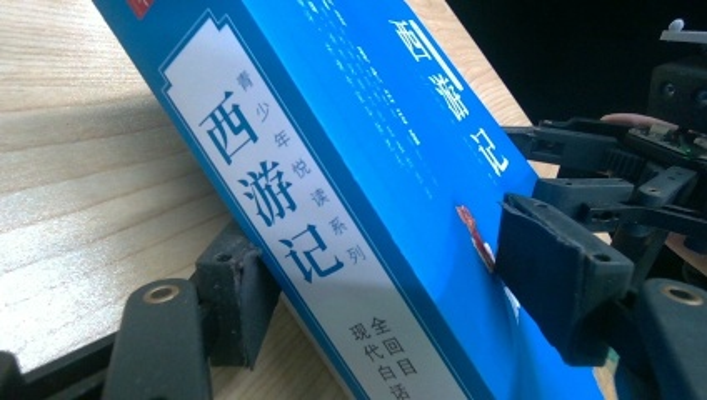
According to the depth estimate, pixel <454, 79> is 18.7 centimetres from the camera.
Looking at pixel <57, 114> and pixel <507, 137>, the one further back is pixel <507, 137>.
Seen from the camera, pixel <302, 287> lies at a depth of 7.6 centimetres.
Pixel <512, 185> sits 17.0 centimetres from the camera.
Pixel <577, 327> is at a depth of 6.8 centimetres.
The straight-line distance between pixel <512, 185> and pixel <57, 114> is 17.2 centimetres.
